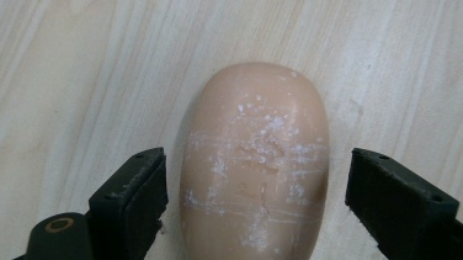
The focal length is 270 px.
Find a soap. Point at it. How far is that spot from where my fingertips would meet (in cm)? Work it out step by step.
Where the fingertips would meet: pixel (256, 165), depth ≈ 11.4 cm
Soap: pixel (254, 168), depth ≈ 9.7 cm
Forward = object depth - fingertip depth = 9.7 - 11.4 = -1.7 cm
Right of the fingertips ≈ -0.2 cm
Down from the fingertips ≈ 0.0 cm
Total distance = √(forward² + right² + down²) = √((-1.7)² + (-0.2)² + 0.0²) = 1.7 cm
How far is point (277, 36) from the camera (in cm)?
12.7
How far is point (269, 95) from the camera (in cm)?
10.0
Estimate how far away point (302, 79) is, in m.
0.106
